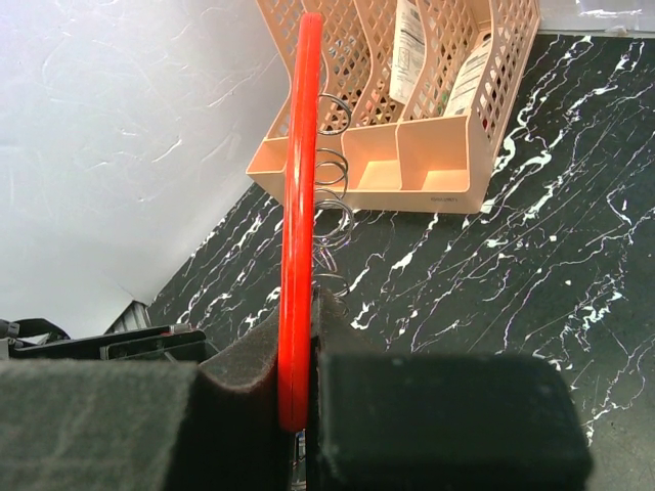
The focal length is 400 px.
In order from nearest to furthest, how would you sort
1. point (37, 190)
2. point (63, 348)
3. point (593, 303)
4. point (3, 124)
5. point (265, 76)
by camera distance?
point (63, 348)
point (593, 303)
point (3, 124)
point (37, 190)
point (265, 76)

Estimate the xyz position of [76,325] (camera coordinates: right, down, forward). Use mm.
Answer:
(-456, 138, 722)

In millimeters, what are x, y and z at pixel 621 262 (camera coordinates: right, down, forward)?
(251, 11, 341)

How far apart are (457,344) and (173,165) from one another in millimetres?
546

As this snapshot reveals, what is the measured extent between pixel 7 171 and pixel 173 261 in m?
0.286

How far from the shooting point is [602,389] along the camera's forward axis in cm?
30.5

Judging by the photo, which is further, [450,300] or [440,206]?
[440,206]

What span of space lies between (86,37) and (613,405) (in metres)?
0.728

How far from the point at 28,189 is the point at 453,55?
2.107 feet

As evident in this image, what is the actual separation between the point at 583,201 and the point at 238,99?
554mm

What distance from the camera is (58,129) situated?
57.7 cm

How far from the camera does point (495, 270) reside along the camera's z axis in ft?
1.315

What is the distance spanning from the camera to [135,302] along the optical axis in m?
0.765

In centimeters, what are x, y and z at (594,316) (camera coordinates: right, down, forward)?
(22.2, 5.6, 33.2)

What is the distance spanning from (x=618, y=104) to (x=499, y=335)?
0.907 ft

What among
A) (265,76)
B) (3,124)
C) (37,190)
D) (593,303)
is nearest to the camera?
(593,303)

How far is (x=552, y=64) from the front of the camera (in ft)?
1.616

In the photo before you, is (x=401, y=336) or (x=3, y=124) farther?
(x=3, y=124)

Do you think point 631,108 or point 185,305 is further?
point 185,305

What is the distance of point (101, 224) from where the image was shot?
66.7 cm

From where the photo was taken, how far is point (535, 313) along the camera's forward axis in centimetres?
35.9

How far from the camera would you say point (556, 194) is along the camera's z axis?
0.405 metres

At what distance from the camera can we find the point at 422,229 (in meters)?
0.477
